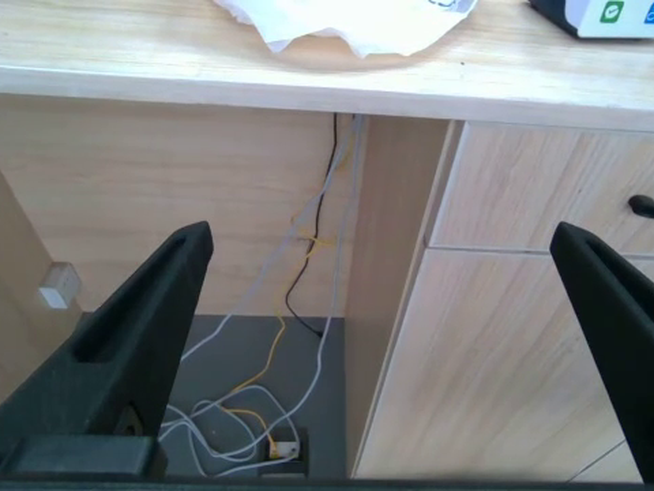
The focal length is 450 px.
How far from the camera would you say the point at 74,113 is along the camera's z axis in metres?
0.843

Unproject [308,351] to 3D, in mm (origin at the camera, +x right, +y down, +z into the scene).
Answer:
(-50, 279, 1188)

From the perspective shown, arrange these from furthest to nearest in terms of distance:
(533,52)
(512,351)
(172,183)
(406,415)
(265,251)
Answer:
(265,251) > (172,183) > (406,415) > (512,351) > (533,52)

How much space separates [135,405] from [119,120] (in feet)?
2.881

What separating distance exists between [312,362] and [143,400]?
3.666 ft

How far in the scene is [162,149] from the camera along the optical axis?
0.890 m

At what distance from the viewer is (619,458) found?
771 millimetres

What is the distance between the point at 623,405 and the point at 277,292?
44.10 inches

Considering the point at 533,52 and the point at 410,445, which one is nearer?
the point at 533,52

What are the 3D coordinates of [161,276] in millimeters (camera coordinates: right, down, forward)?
(-39, 7, 107)

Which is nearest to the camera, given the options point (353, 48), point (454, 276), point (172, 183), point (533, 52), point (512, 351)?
point (353, 48)

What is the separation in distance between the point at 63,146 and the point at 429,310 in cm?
78.7

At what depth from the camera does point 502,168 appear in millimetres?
364

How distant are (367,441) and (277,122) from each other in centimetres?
57.5

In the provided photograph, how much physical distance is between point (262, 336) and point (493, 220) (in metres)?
0.905

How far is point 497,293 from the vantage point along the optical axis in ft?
1.502

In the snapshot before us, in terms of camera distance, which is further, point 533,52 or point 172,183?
point 172,183

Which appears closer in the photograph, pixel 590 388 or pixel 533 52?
pixel 533 52

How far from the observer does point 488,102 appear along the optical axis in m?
0.316

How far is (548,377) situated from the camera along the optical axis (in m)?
0.573

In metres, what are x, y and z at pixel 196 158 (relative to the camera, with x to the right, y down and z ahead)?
(-0.256, -0.169, 0.903)

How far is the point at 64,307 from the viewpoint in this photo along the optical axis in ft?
3.729

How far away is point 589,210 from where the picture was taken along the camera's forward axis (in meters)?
0.403
